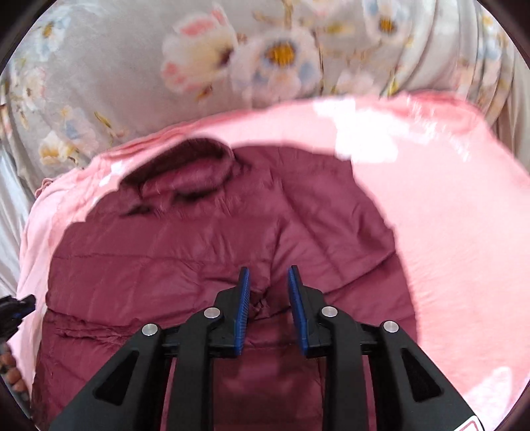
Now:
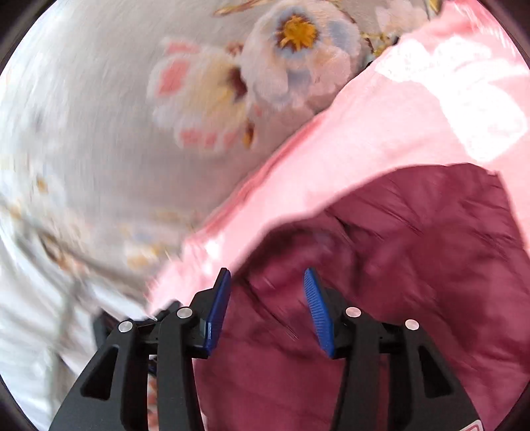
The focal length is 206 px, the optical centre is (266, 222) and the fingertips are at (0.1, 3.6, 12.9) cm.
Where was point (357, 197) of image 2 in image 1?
[252, 149]
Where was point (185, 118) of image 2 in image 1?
[179, 54]
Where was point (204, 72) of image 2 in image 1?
[215, 38]
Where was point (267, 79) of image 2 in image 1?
[242, 68]
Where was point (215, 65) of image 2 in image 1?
[224, 39]
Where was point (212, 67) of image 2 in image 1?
[222, 39]
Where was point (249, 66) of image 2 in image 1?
[240, 54]
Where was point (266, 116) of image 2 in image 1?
[223, 88]
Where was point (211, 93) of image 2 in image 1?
[207, 51]
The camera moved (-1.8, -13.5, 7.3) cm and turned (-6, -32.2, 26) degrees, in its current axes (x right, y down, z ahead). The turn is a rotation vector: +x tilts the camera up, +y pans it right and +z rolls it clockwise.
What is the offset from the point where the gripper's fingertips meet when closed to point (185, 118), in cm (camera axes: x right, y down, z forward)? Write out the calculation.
In image 1: (179, 54)
Lens distortion: too large to triangulate
Depth by eye ~ 26.1 cm
Right of the camera ~ -12.2 cm
Down from the camera ~ -15.6 cm
From the fingertips = (right, down, depth) - fingertips = (-12.2, -15.6, 26.1) - (0.1, 3.6, 12.9) = (-12.3, -19.2, 13.2) cm
Between the fingers? no
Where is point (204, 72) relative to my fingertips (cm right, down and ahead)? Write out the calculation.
In image 1: (215, 38)
Lens distortion: too large to triangulate
Depth by eye ~ 21.3 cm
Right of the camera ~ -8.3 cm
Down from the camera ~ -20.2 cm
From the fingertips = (right, down, depth) - fingertips = (-8.3, -20.2, 21.3) - (0.1, 3.6, 12.9) = (-8.4, -23.8, 8.4) cm
Between the fingers? no
